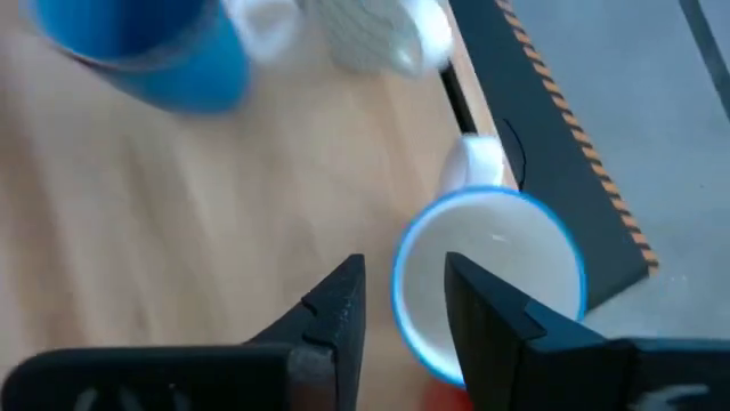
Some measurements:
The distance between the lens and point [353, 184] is 257 mm.
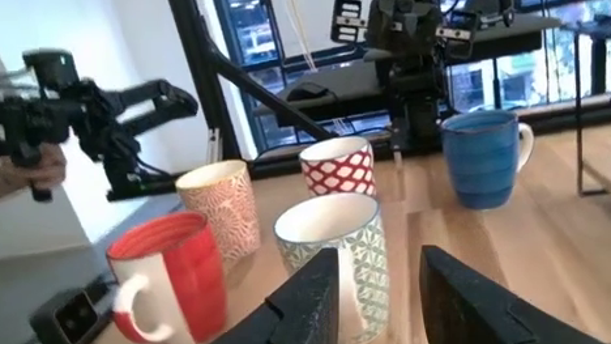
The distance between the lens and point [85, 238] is 3163 mm.
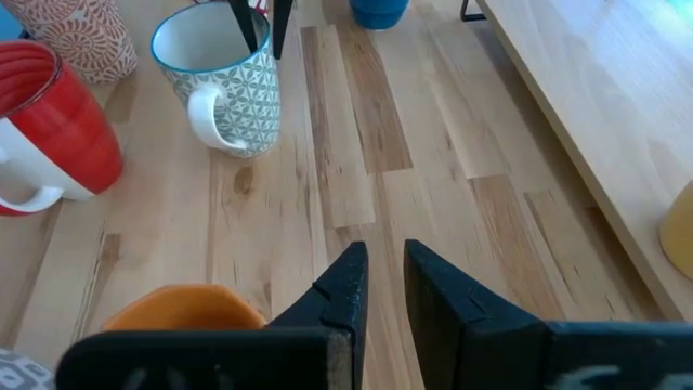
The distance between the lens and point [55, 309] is 254 mm.
